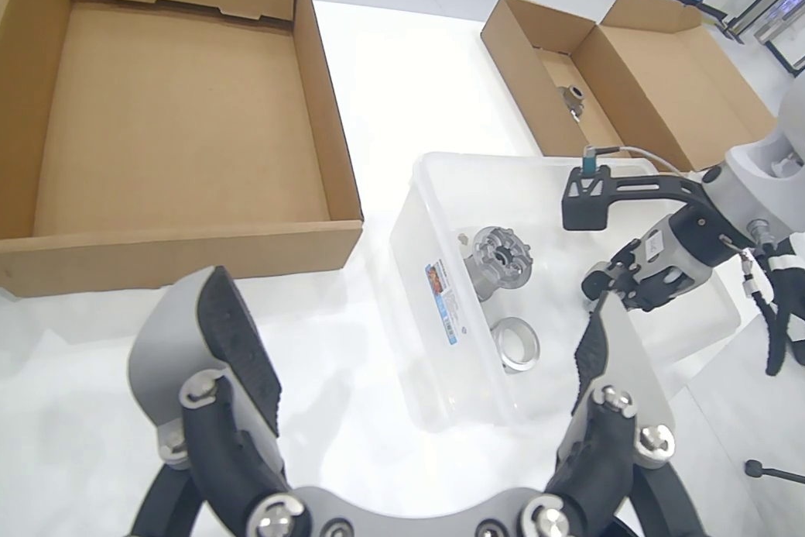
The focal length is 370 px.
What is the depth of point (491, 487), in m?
0.285
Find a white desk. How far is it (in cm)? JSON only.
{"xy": [26, 409], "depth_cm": 20.8}
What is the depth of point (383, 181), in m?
0.369
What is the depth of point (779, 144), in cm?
22.6
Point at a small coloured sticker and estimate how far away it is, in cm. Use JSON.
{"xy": [444, 290], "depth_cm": 26.4}
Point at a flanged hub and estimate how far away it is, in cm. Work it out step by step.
Position in the image: (501, 253)
Edges: (486, 227), (509, 289)
Size in pixels = √((509 − 486)² + (289 − 227)²) = 66 px
Real size ≈ 5.5 cm
Depth = focal length × real size ÷ size in pixels = 370 × 5.5 ÷ 66 = 30.8 cm
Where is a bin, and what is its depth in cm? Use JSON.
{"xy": [419, 373], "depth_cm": 30.1}
